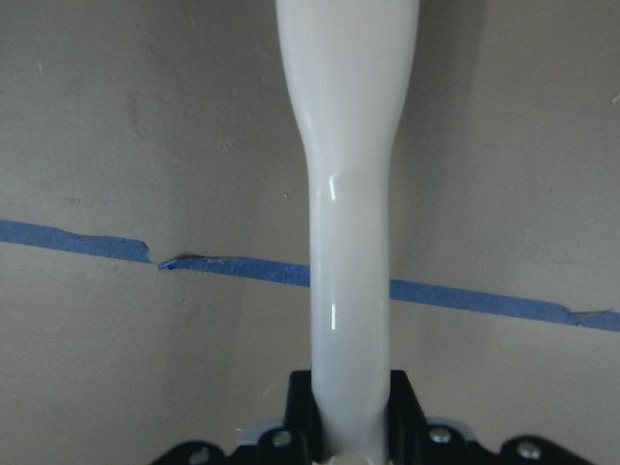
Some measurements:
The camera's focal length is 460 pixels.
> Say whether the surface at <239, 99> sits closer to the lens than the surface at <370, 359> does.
no
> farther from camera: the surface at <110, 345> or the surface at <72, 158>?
the surface at <110, 345>
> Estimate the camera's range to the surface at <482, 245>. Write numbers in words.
eight inches
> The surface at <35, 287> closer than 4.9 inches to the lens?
no
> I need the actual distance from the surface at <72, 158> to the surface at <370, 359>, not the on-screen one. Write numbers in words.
six inches
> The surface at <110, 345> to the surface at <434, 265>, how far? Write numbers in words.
six inches
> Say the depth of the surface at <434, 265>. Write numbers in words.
eight inches
